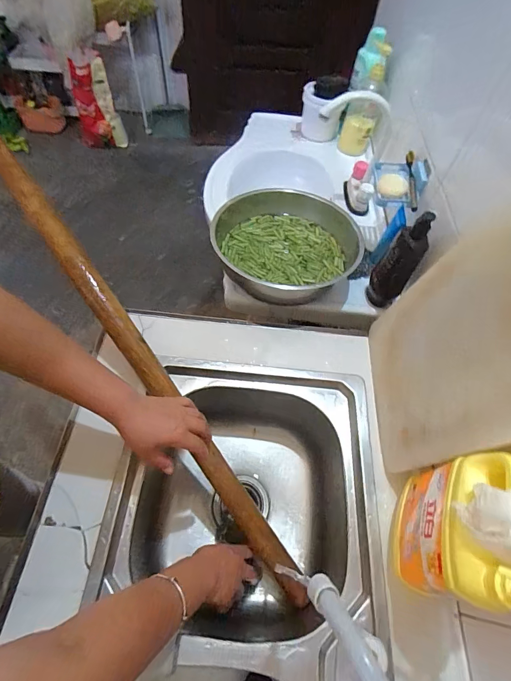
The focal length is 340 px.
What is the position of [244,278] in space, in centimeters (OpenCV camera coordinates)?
(-2.0, -11.5, 63.9)

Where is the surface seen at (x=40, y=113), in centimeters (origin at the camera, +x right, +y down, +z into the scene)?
(-130.2, -137.4, 208.7)

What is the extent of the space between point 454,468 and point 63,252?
2.083 ft

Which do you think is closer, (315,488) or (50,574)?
(50,574)

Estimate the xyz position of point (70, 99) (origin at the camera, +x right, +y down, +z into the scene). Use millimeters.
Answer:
(-1087, -1422, 2032)

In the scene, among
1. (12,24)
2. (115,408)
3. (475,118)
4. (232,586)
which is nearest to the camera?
(115,408)

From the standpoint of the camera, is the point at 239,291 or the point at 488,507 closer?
the point at 488,507

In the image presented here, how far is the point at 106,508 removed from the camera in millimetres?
498

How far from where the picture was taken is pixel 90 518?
490 millimetres

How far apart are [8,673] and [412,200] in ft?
2.720

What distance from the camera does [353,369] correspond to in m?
0.642

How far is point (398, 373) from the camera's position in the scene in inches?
23.74

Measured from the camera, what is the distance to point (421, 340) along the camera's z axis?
1.840 ft

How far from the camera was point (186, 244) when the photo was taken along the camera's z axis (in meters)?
1.884

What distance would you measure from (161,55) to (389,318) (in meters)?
2.203

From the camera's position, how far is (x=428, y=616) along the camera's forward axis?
18.48 inches

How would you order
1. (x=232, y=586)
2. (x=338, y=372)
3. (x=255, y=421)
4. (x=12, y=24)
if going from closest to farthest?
(x=232, y=586) < (x=338, y=372) < (x=255, y=421) < (x=12, y=24)

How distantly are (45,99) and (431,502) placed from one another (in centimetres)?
273.4

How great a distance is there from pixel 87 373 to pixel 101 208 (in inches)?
78.64

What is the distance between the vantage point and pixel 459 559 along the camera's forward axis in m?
0.349

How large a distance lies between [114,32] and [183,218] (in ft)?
3.211

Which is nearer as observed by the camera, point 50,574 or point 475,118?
point 50,574

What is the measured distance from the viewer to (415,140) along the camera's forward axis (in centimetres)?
95.4
